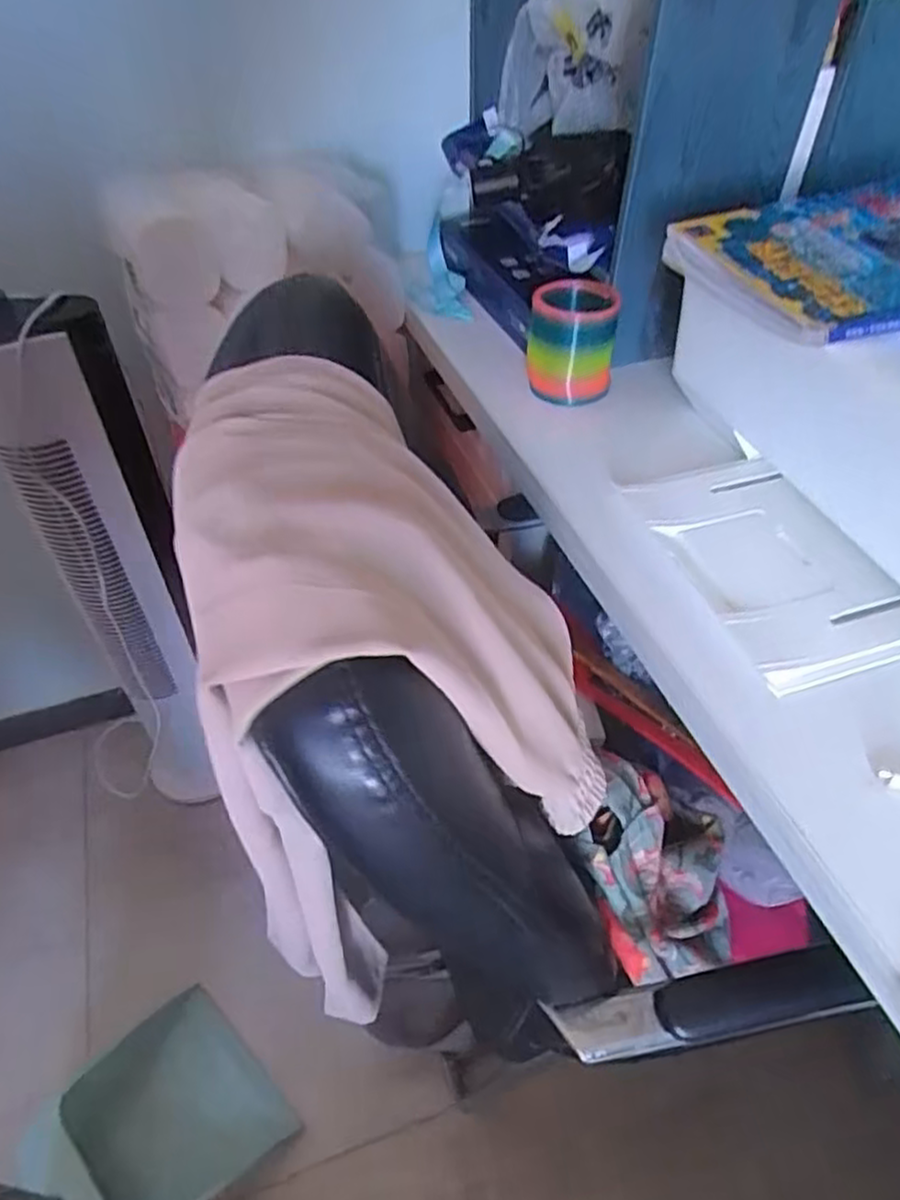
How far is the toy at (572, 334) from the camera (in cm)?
69.8
